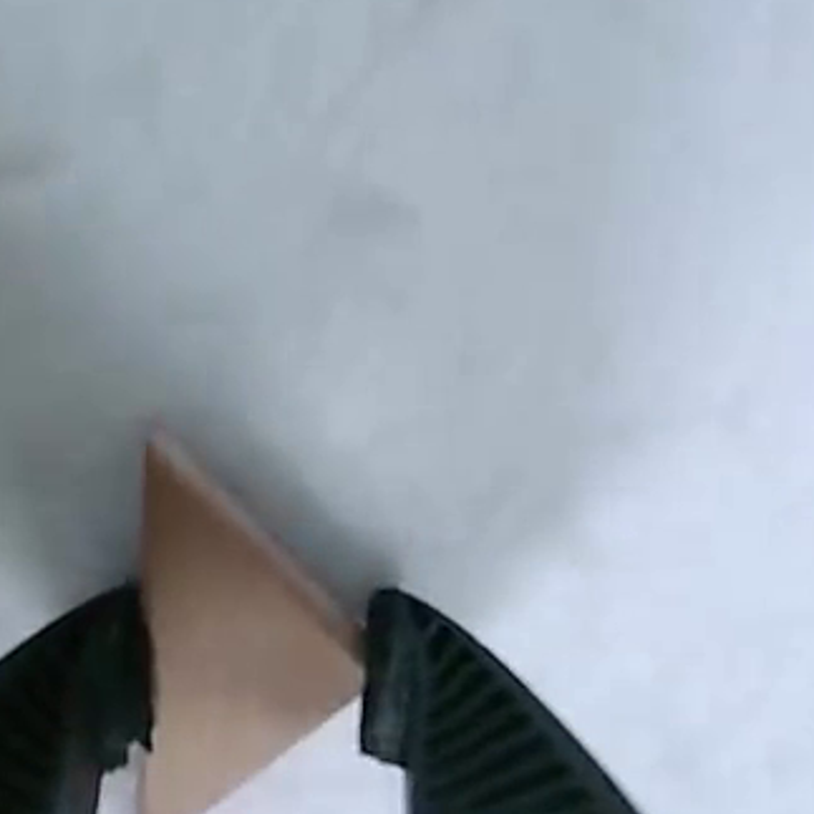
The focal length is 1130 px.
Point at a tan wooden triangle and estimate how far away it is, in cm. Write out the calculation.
Pixel: (220, 621)
Opposite edges: (151, 646), (357, 648)
Span in the image = sqrt((357 - 151)**2 + (648 - 646)**2) = 206 px
Physical span ~ 2.2 cm
Depth = focal length * physical span / span in the image = 1130 * 2.2 / 206 = 12.1 cm
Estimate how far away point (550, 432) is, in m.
0.12
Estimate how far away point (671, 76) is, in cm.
10.5
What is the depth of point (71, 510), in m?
0.12
